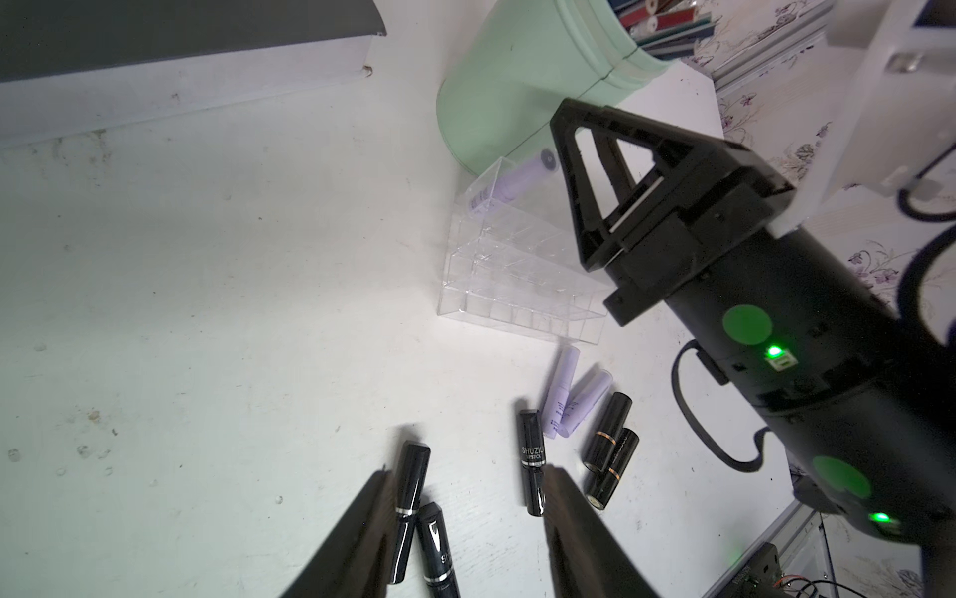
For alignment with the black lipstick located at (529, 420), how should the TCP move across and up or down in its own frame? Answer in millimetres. right: 48 millimetres and down: 125 millimetres
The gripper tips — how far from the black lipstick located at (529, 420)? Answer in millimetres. 195 millimetres
